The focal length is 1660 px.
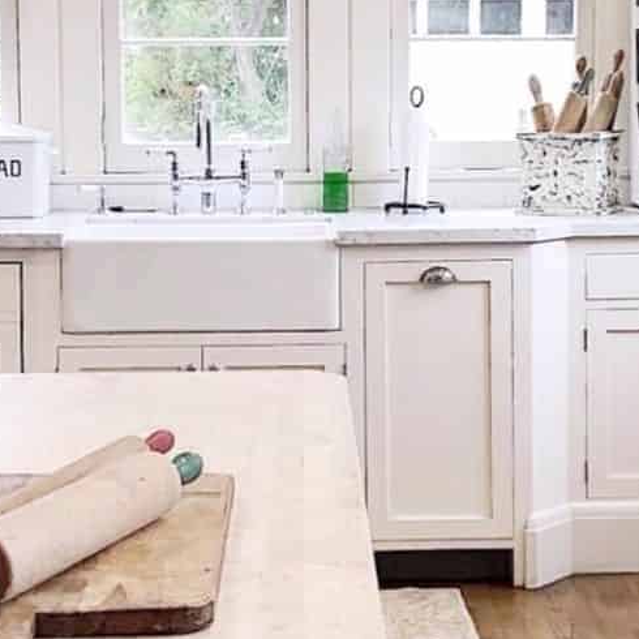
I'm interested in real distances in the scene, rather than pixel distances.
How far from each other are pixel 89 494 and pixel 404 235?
268cm

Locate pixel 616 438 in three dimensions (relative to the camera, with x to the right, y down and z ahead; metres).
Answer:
(0.75, 0.30, 4.26)

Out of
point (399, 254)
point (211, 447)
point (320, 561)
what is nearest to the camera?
point (320, 561)

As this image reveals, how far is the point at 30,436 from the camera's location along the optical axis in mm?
1928

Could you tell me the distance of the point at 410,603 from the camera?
13.4ft

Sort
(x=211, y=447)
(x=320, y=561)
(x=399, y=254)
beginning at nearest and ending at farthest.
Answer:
1. (x=320, y=561)
2. (x=211, y=447)
3. (x=399, y=254)

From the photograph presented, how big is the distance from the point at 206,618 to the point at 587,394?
3.02 metres

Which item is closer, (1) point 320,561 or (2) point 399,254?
(1) point 320,561

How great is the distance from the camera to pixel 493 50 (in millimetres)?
4621

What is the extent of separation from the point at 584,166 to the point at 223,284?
3.27 feet

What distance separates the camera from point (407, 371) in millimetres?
4136

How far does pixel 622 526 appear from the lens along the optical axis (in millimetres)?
4289

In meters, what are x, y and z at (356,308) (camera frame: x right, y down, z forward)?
(0.09, -0.03, 4.11)

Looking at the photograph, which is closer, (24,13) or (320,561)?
(320,561)

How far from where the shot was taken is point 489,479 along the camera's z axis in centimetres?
418

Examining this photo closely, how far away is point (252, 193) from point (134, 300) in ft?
2.19

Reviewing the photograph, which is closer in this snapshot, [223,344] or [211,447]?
[211,447]

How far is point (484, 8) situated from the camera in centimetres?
460

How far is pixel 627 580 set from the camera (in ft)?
13.9

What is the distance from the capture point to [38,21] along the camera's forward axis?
4.56 metres

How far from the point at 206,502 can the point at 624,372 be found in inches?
109

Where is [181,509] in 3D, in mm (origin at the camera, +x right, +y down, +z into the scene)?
(-128, 176, 1559)

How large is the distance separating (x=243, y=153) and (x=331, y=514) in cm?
309
